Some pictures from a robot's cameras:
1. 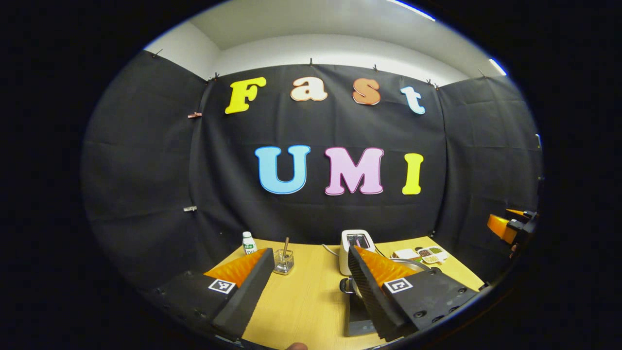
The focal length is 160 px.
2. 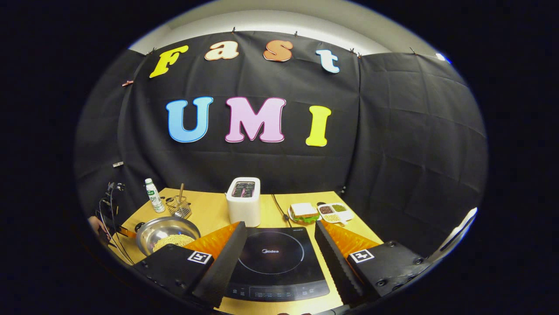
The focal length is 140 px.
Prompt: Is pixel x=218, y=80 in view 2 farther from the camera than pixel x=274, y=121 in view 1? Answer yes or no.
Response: no

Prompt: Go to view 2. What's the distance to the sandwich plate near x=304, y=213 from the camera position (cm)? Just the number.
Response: 53.0

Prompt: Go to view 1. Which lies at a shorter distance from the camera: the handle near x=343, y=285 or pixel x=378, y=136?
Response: handle near x=343, y=285

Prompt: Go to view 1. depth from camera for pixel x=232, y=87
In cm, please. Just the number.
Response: 93.1

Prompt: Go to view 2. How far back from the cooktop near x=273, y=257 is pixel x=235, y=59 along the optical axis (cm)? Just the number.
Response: 33.5

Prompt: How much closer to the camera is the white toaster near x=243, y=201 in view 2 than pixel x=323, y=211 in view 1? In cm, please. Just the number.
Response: 42.3

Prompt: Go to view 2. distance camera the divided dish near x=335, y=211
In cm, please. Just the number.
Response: 57.2

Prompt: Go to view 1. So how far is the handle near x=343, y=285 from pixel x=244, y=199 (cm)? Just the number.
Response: 78.2

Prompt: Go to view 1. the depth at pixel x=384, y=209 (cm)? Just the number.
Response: 86.4

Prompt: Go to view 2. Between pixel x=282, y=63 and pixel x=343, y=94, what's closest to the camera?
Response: pixel x=282, y=63

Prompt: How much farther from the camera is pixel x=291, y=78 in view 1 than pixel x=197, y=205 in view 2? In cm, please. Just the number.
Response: 28.9

